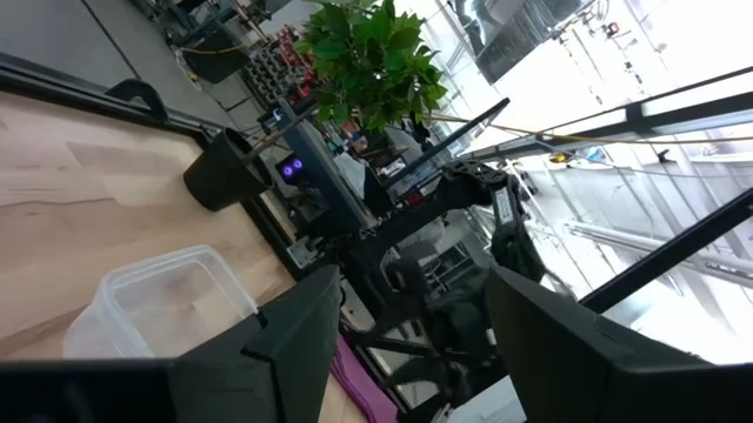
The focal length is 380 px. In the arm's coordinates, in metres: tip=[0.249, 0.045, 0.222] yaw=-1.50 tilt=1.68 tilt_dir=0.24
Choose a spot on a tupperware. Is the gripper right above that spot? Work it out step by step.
Tupperware: at (165, 299)
Going straight down, the gripper lands: below the picture
Gap right in the picture ≈ -0.043 m
Gap up in the picture ≈ 0.238 m
Picture right, in the arm's axes = (cos(yaw), sin(yaw)) = (cos(-1.50), sin(-1.50)) = (0.071, -0.997)
Picture up, in the arm's axes = (-sin(yaw), cos(yaw)) = (0.997, 0.071)
Move = gap right × picture right + gap up × picture up = -0.043 × (0.071, -0.997) + 0.238 × (0.997, 0.071) = (0.234, 0.060) m
New position = tip + move = (0.249, 0.045) + (0.234, 0.060) = (0.483, 0.105) m
Distance to move = √(0.234² + 0.060²) = 0.242 m
Lined up (within 0.02 m)? 0.242 ≥ 0.02, so no
